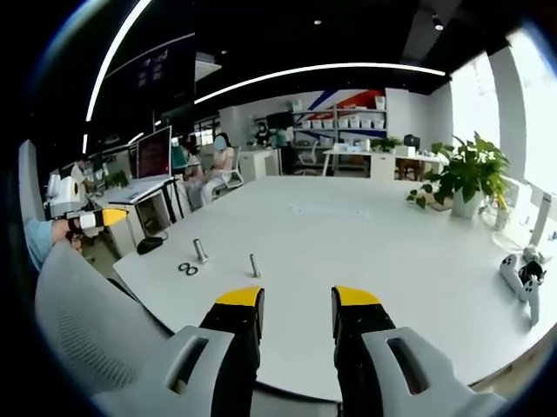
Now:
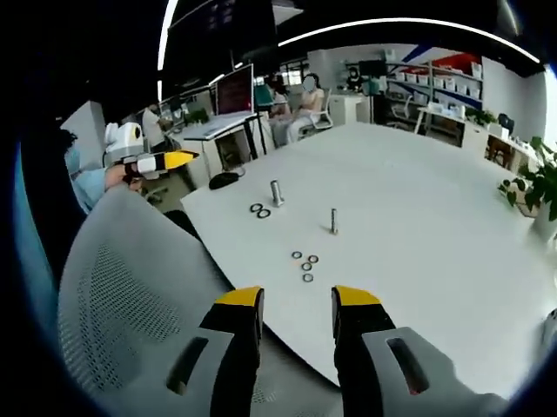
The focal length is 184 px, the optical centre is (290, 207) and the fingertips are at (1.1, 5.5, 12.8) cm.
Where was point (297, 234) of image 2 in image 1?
[224, 283]
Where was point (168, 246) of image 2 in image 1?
[115, 307]
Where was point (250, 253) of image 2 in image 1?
[187, 307]
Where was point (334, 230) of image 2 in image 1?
[257, 274]
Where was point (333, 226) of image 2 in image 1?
[255, 270]
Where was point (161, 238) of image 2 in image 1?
[107, 300]
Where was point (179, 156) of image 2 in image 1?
[115, 213]
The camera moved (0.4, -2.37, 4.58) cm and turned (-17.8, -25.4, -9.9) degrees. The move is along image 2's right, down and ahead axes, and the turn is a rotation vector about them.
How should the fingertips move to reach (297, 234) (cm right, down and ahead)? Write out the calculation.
In image 1: (224, 283)
Lens distortion: too large to triangulate
Depth ~ 37.4 cm
Right of the camera = (x - centre x) * depth / focal length = (297 - 290) * 37.4 / 184 = 1.4 cm
Down from the camera = (y - centre y) * depth / focal length = (234 - 207) * 37.4 / 184 = 5.5 cm
Offset = (right, down, depth) - fingertips = (1.4, 5.5, 37.4) - (1.1, 5.5, 12.8) = (0.3, 0.0, 24.6) cm
Between the fingers? no
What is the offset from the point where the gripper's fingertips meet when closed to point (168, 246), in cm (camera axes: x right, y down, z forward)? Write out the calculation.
In image 1: (115, 307)
Lens distortion: too large to triangulate
Depth ~ 26.1 cm
Right of the camera ~ -21.1 cm
Down from the camera ~ 6.8 cm
Offset = (right, down, depth) - fingertips = (-21.1, 6.8, 26.1) - (1.1, 5.5, 12.8) = (-22.2, 1.3, 13.3) cm
Between the fingers? no
